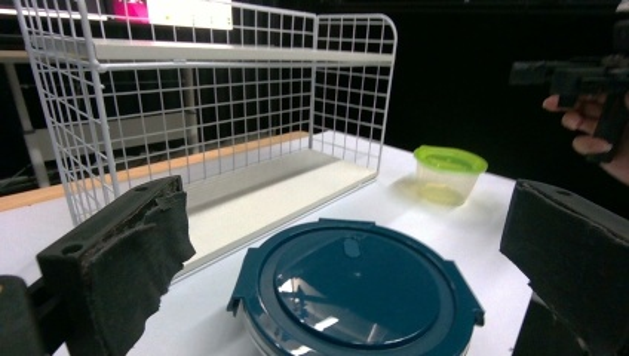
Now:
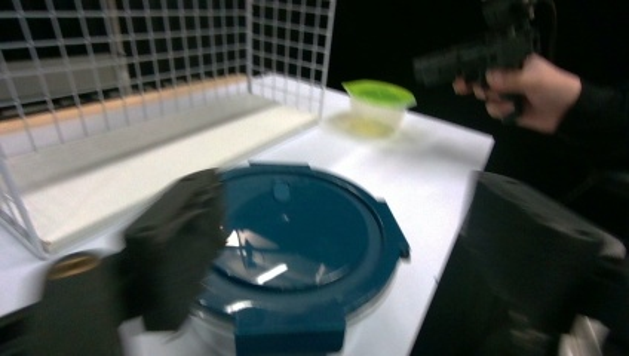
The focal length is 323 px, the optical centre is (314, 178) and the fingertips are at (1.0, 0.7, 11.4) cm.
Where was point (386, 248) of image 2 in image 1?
[459, 312]
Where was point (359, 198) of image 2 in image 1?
[430, 259]
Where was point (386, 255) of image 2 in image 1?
[459, 320]
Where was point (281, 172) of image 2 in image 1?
[350, 229]
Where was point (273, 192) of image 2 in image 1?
[343, 247]
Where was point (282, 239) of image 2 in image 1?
[354, 294]
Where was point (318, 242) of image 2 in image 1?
[389, 300]
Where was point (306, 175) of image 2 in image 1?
[376, 233]
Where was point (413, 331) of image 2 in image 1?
out of view
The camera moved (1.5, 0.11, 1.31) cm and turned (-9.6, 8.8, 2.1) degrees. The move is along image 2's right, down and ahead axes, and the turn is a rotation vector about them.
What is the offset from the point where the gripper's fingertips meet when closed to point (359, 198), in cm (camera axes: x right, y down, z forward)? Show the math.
In image 1: (430, 259)
Lens distortion: small
Without the rotation = (430, 259) rotated by (9.6, -8.8, -2.1) degrees = (376, 198)
Parallax in x = 376 − 359 = 17 px
Pixels from centre = 376 − 314 = 62 px
Depth = (focal length × move right − pixels from centre × move ahead) ÷ parallax = (323 × 1.5 − 62 × 1.31) ÷ 17 = (484.5 − 81.22) ÷ 17 = 403.28 ÷ 17 = 23.7 cm
Right of the camera = (x − centre x) × depth ÷ focal length = (359 − 314) × 23.7 ÷ 323 = 3.3 cm
Down from the camera = (y − centre y) × depth ÷ focal length = (198 − 178) × 23.7 ÷ 323 = 1.5 cm
From the fingertips = (right, down, depth) − fingertips = (3.3, 1.5, 23.7) − (1.0, 0.7, 11.4) = (2.3, 0.8, 12.3) cm
Would closing now pinch that exact spot? no
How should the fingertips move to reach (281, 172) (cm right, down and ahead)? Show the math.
In image 1: (350, 229)
Lens distortion: small
Without the rotation = (350, 229) rotated by (9.6, -8.8, -2.1) degrees = (301, 174)
Parallax in x = 301 − 281 = 20 px
Pixels from centre = 301 − 314 = -13 px
Depth = (focal length × move right − pixels from centre × move ahead) ÷ parallax = (323 × 1.5 − (-13) × 1.31) ÷ 20 = (484.5 − (-17.03)) ÷ 20 = 501.53 ÷ 20 = 25.1 cm
Right of the camera = (x − centre x) × depth ÷ focal length = (281 − 314) × 25.1 ÷ 323 = -2.6 cm
Down from the camera = (y − centre y) × depth ÷ focal length = (172 − 178) × 25.1 ÷ 323 = -0.5 cm
From the fingertips = (right, down, depth) − fingertips = (-2.6, -0.5, 25.1) − (1.0, 0.7, 11.4) = (-3.6, -1.2, 13.7) cm
Would closing now pinch that exact spot? no
